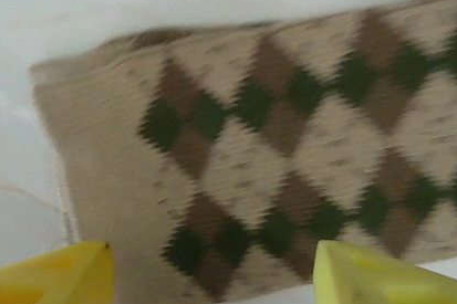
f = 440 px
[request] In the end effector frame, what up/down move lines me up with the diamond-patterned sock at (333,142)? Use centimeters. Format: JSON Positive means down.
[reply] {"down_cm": -0.9}
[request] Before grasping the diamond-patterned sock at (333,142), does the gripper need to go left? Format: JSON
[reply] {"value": false}
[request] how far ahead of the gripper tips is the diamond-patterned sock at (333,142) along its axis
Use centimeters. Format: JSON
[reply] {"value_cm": 3.6}
